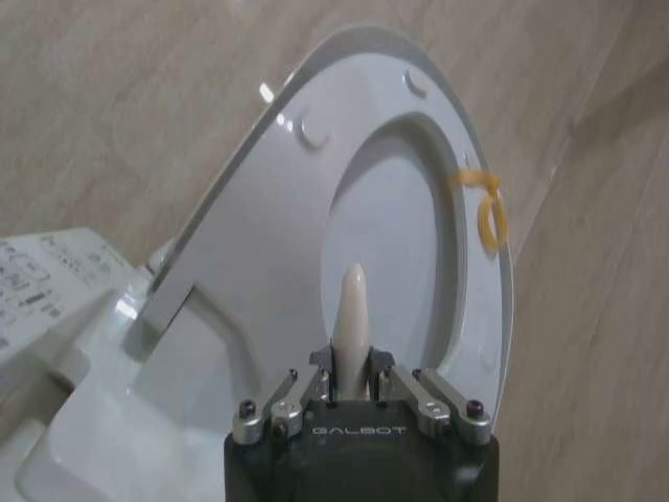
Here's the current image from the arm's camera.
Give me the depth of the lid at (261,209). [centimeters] 31.9
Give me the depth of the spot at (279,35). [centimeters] 67.2
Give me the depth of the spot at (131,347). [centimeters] 32.0
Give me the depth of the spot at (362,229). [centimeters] 45.1
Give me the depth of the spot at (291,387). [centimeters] 14.5
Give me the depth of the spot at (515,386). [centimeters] 75.5
